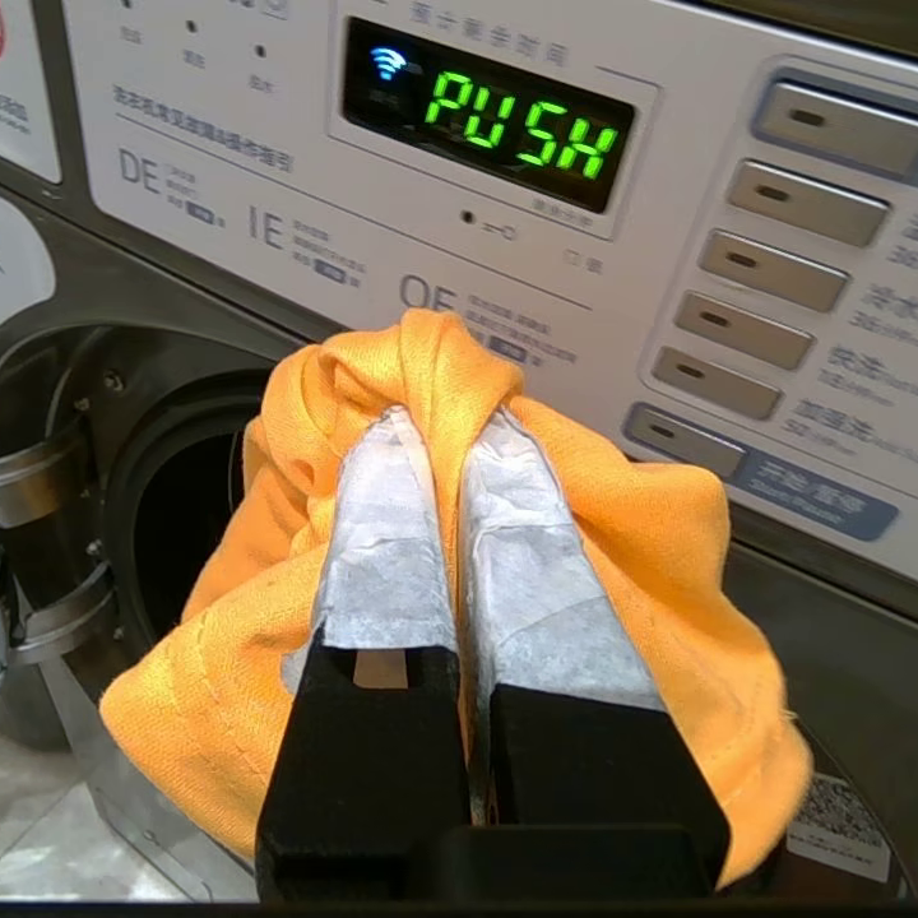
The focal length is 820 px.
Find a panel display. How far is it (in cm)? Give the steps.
Position in the image: (522, 121)
Endpoints: (461, 162), (495, 62)
Size in pixels = sqrt((495 - 461)^2 + (162 - 62)^2) = 106 px
Physical size: about 2.3 cm
Distance = focal length * physical size / size in pixels = 820 * 2.3 / 106 = 17.8 cm
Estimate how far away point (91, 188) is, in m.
0.273
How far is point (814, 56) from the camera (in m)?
0.144
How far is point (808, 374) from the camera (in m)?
0.182
